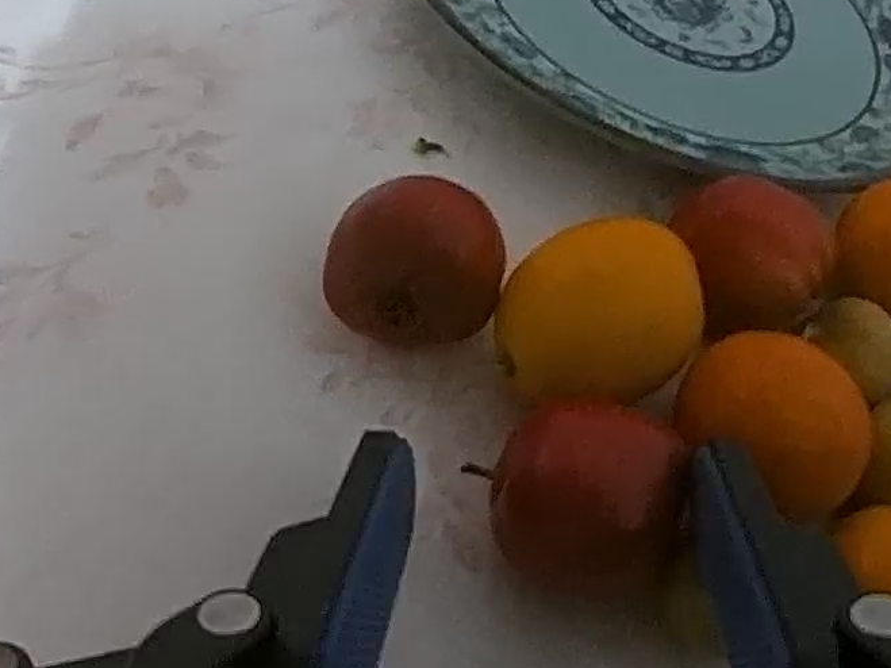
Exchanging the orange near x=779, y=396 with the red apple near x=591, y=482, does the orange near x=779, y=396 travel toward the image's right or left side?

left

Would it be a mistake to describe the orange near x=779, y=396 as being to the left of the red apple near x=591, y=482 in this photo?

yes

